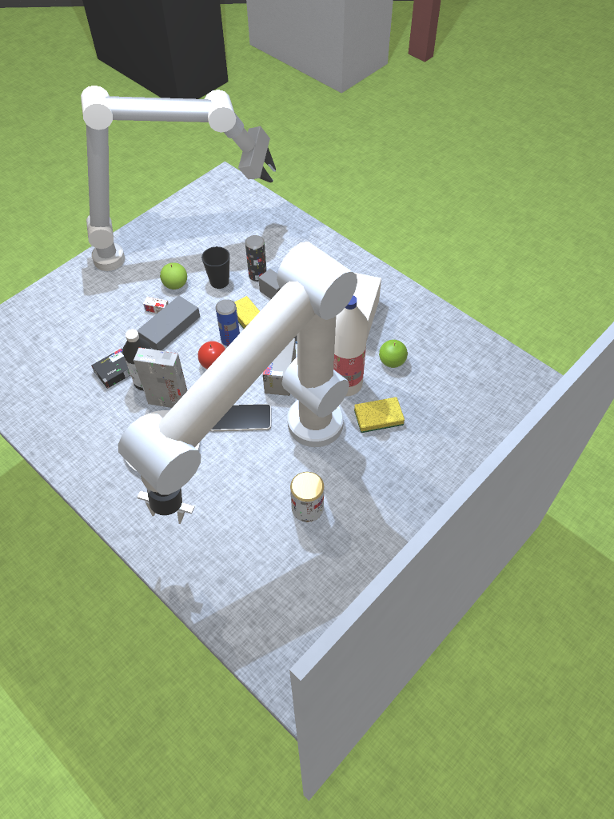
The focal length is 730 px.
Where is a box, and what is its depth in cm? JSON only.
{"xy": [169, 323], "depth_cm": 194.4}
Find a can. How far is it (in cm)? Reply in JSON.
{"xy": [307, 497], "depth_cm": 156.8}
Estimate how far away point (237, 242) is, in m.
2.170
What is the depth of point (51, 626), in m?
2.270
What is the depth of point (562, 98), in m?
3.810
